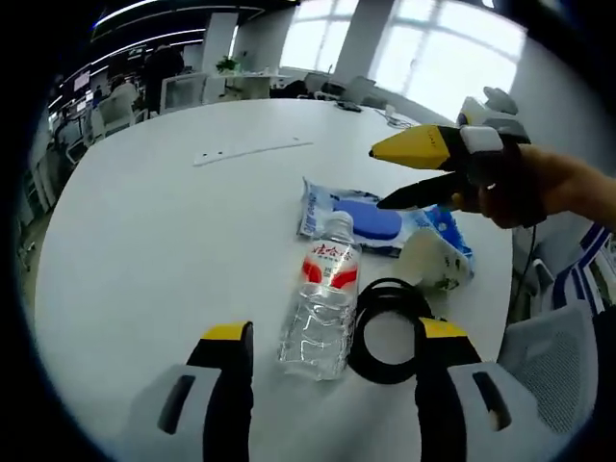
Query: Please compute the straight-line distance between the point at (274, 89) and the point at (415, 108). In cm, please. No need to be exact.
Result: Roughly 172cm
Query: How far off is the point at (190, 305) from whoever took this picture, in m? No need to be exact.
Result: Roughly 0.16m
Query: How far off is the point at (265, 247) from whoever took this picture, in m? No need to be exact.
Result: Roughly 0.23m
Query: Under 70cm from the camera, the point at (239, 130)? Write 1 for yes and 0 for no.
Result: 1
